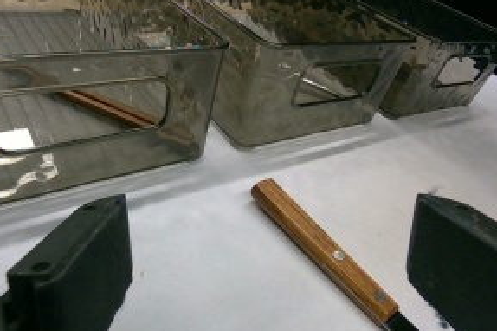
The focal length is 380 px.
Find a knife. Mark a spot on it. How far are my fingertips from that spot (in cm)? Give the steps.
Where the fingertips would meet: pixel (272, 214), depth ≈ 11.4 cm
Knife: pixel (371, 298), depth ≈ 17.7 cm
Ahead = object depth - fingertip depth = 17.7 - 11.4 = 6.3 cm
Right of the fingertips ≈ 5.2 cm
Down from the fingertips ≈ 4.4 cm
Straight-line distance = sqrt(ahead^2 + right^2 + down^2) = sqrt(6.3^2 + 5.2^2 + 4.4^2) = 9.3 cm
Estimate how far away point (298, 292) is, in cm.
18.2
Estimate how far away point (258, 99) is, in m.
0.24
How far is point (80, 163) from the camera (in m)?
0.19
